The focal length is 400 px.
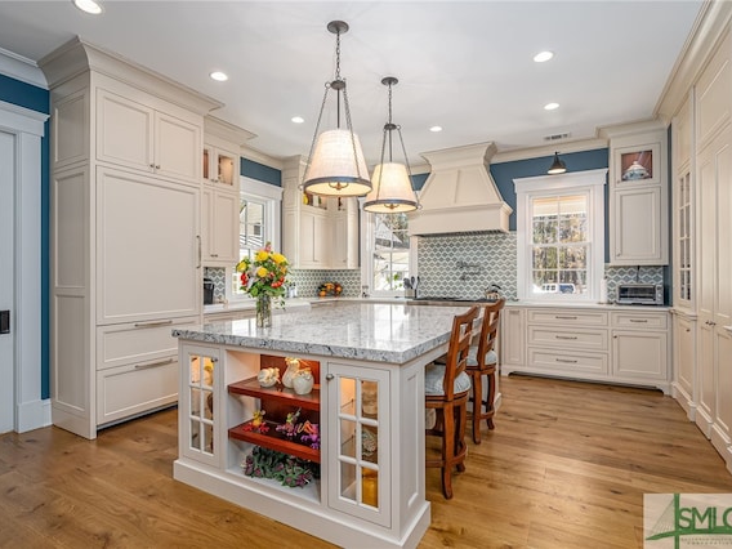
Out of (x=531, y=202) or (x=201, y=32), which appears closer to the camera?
(x=201, y=32)

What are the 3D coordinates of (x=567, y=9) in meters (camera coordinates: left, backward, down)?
(-1.26, -2.50, -1.65)

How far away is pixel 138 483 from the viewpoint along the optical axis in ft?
7.56

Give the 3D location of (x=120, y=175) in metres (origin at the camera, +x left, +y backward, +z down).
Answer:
(1.90, -3.07, -0.76)

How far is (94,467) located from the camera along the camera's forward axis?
98.4 inches

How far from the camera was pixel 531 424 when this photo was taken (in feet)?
10.6

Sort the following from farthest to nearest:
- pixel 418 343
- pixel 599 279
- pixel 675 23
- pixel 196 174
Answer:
pixel 599 279, pixel 196 174, pixel 675 23, pixel 418 343

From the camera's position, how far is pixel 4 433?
300cm

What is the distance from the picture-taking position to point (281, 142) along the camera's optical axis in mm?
4942

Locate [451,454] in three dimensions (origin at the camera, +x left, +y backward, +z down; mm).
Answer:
(-463, -2165, 974)

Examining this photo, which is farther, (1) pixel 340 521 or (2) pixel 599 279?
(2) pixel 599 279

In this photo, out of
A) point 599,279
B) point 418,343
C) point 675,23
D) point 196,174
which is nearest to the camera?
point 418,343

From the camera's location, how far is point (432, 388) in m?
2.19

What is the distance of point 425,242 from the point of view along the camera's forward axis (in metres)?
5.79

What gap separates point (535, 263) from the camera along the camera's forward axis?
520cm

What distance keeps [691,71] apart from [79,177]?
476cm

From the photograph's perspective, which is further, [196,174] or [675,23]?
[196,174]

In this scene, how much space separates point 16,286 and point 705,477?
4894 mm

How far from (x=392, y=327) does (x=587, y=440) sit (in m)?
1.82

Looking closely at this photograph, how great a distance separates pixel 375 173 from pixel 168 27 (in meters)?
1.70

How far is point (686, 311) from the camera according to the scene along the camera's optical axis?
11.6 feet

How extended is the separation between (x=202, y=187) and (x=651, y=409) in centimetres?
463

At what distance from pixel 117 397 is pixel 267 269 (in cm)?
185
